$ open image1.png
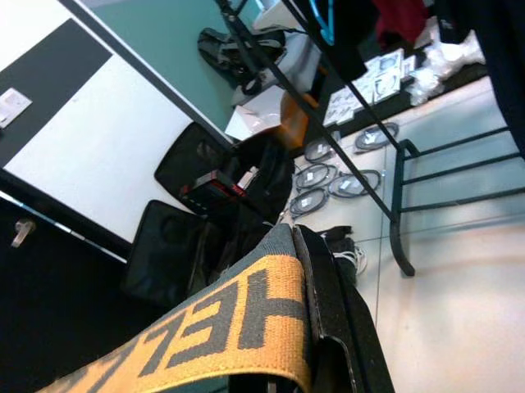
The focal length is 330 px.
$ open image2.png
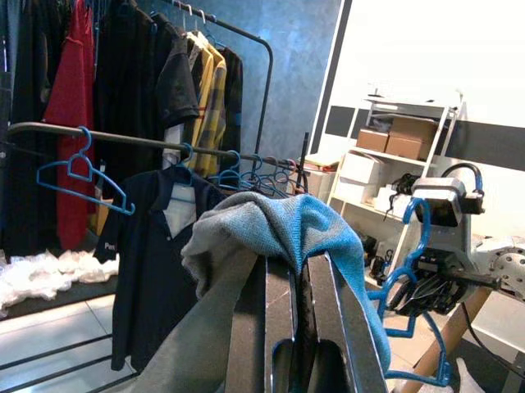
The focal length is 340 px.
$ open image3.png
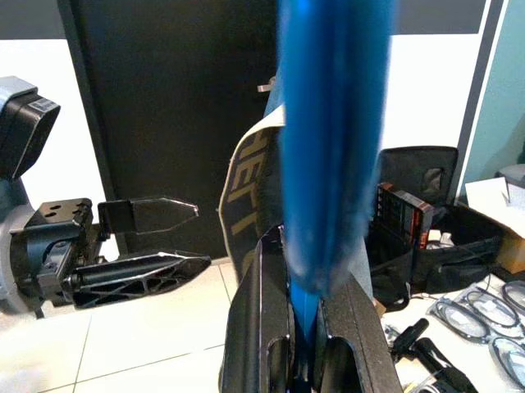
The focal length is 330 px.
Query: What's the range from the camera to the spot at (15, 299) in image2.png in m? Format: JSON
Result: {"estimate_m": 1.27}
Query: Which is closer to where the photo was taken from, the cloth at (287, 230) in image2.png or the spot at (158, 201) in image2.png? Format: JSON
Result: {"estimate": "cloth at (287, 230) in image2.png"}
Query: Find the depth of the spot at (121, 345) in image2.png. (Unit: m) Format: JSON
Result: {"estimate_m": 0.98}
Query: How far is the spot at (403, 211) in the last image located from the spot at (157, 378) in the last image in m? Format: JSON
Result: {"estimate_m": 1.04}
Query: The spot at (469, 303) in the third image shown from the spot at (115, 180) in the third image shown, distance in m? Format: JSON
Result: {"estimate_m": 1.41}
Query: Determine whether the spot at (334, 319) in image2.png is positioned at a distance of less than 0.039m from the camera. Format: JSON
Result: {"estimate": false}
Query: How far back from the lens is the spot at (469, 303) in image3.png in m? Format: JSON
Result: {"estimate_m": 1.24}
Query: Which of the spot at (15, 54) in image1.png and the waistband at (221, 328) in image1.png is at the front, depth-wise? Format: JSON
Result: {"estimate": "waistband at (221, 328) in image1.png"}
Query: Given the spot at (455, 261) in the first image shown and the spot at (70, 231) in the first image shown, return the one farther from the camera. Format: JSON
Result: {"estimate": "spot at (70, 231) in the first image shown"}
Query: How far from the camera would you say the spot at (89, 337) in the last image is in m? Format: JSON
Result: {"estimate_m": 1.18}
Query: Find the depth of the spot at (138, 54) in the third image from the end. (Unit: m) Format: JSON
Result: {"estimate_m": 1.61}
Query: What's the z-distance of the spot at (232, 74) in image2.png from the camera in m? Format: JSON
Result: {"estimate_m": 1.19}
